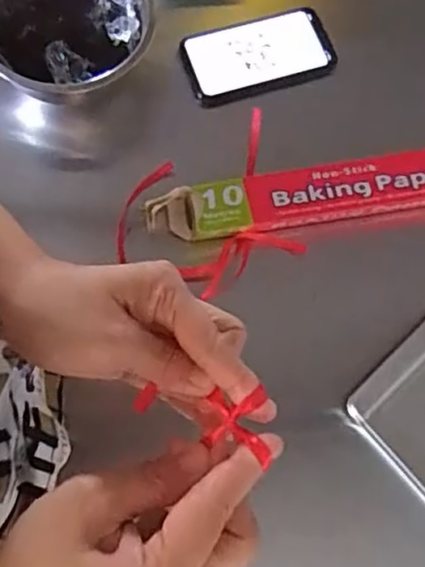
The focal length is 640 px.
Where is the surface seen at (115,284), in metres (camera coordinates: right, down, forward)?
(-0.044, -0.001, 0.287)

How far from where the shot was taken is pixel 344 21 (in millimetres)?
726

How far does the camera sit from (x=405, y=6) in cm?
69.6

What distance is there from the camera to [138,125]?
635 millimetres

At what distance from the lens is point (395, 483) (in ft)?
1.81

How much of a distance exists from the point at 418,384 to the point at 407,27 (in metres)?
0.41

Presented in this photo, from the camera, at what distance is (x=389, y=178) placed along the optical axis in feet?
1.80

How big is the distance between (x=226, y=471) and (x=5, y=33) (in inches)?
16.95

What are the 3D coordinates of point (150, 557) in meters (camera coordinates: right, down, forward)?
(-0.024, 0.099, 0.256)

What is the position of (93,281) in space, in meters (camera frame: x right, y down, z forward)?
(-0.055, -0.002, 0.288)

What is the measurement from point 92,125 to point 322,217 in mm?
244

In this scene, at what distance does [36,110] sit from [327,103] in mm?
402

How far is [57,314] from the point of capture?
0.910ft

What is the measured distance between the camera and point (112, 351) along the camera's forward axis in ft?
0.91

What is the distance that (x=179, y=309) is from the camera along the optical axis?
28.7 centimetres

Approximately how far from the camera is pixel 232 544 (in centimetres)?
27.8
